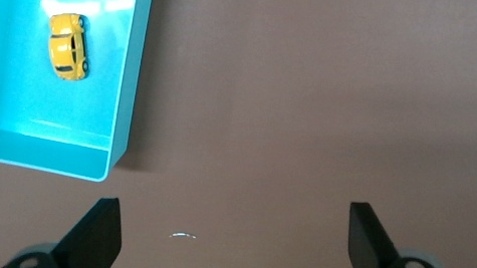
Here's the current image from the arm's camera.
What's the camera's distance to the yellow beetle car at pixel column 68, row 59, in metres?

about 0.588m

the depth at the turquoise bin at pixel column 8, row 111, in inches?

about 24.8in

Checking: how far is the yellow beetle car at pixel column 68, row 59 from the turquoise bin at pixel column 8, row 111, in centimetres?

about 15.3cm

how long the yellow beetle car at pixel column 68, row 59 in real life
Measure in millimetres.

about 100mm

